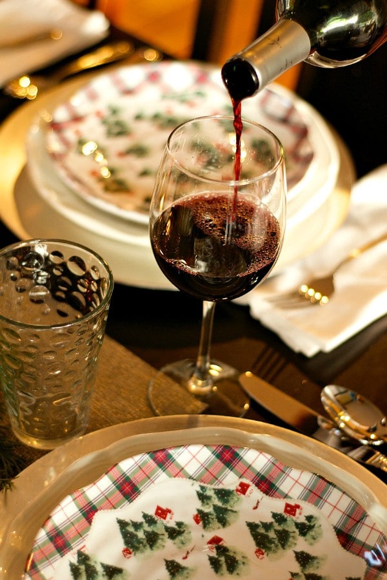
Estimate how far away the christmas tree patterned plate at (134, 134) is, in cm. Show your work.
Edge pixels: (47, 153), (310, 115)
Actual span: about 24.0 cm
Span in pixels = sqrt((310 - 47)^2 + (153 - 115)^2) = 266 px
Focal length: about 1260 px
Depth = focal length * actual span / span in pixels = 1260 * 24.0 / 266 = 113.7 cm
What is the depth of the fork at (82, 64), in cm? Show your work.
Edge pixels: (3, 93), (151, 47)
Actual span: about 15.3 cm
Span in pixels = sqrt((151 - 3)^2 + (93 - 47)^2) = 155 px
Depth = focal length * actual span / span in pixels = 1260 * 15.3 / 155 = 124.4 cm
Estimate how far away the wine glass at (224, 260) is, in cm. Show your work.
Edge pixels: (230, 116), (178, 398)
Actual span: about 19.7 cm
Span in pixels = sqrt((230 - 178)^2 + (398 - 116)^2) = 287 px
Depth = focal length * actual span / span in pixels = 1260 * 19.7 / 287 = 86.5 cm
